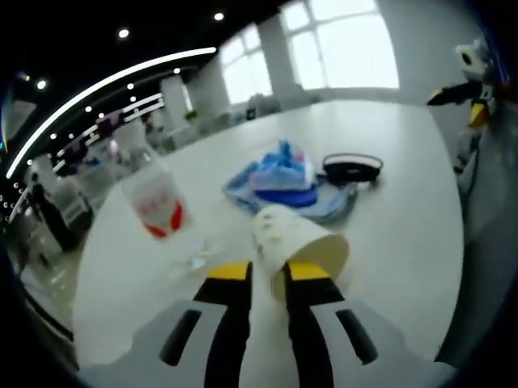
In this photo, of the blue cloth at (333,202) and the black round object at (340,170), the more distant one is the black round object.
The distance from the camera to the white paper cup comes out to 0.122 m.
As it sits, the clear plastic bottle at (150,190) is 0.145 m tall.
